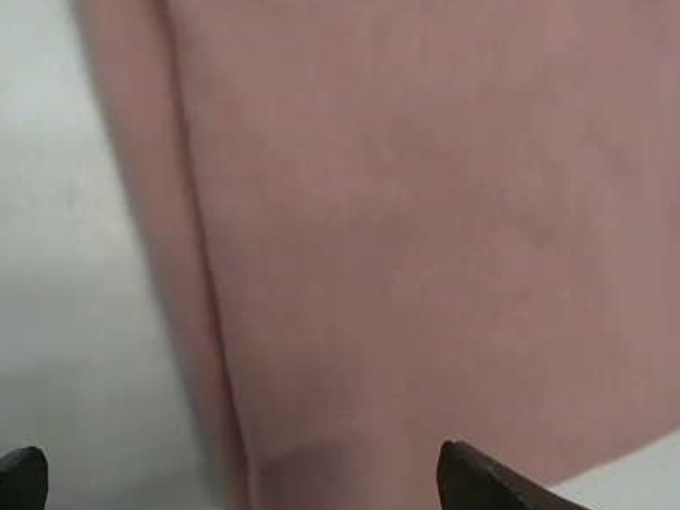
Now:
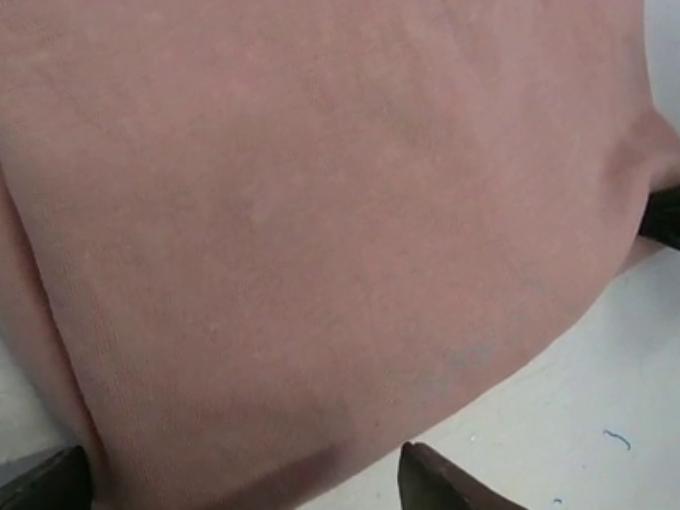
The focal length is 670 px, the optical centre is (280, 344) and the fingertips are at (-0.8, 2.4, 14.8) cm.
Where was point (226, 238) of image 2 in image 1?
[367, 310]
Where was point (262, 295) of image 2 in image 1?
[391, 359]
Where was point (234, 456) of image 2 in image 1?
[346, 487]
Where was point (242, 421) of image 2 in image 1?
[357, 461]
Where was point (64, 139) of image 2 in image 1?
[248, 217]
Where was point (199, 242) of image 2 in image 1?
[344, 311]
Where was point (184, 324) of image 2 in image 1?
[322, 375]
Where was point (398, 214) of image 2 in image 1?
[521, 306]
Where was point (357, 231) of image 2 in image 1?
[481, 316]
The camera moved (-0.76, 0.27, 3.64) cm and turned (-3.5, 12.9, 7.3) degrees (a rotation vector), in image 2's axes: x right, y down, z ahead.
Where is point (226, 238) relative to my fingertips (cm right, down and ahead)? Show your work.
Match in image 1: (367, 310)
Lens distortion: small
With the camera's turn undone = (367, 310) rotated by (3.5, -12.9, -7.3) degrees = (208, 268)
Shift in y = 268 - 238 = 30 px
Pixels from centre = 268 - 344 = -76 px
Depth = (focal length * move down - pixels from centre * move ahead) / shift = (670 * 0.27 - (-76) * 3.64) / 30 = (180.9 - (-276.64)) / 30 = 457.54 / 30 = 15.3 cm
Right of the camera = (x - centre x) * depth / focal length = (226 - 280) * 15.3 / 670 = -1.2 cm
Down from the camera = (y - centre y) * depth / focal length = (238 - 344) * 15.3 / 670 = -2.4 cm
Offset = (right, down, depth) - fingertips = (-1.2, -2.4, 15.3) - (-0.8, 2.4, 14.8) = (-0.4, -4.8, 0.5) cm
Would closing now pinch that exact spot? no
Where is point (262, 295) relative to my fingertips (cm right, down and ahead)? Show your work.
Match in image 1: (391, 359)
Lens distortion: small
With the camera's turn undone = (391, 359) rotated by (3.5, -12.9, -7.3) degrees = (238, 314)
Shift in x = 238 - 262 = -24 px
Pixels from centre = 238 - 280 = -42 px
Depth = (focal length * move right - pixels from centre * move ahead) / shift = (670 * (-0.76) - (-42) * 3.64) / (-24) = (-509.2 - (-152.88)) / (-24) = -356.32 / (-24) = 14.8 cm
Right of the camera = (x - centre x) * depth / focal length = (262 - 280) * 14.8 / 670 = -0.4 cm
Down from the camera = (y - centre y) * depth / focal length = (295 - 344) * 14.8 / 670 = -1.1 cm
Offset = (right, down, depth) - fingertips = (-0.4, -1.1, 14.8) - (-0.8, 2.4, 14.8) = (0.4, -3.5, 0.0) cm
Would closing now pinch that exact spot? no
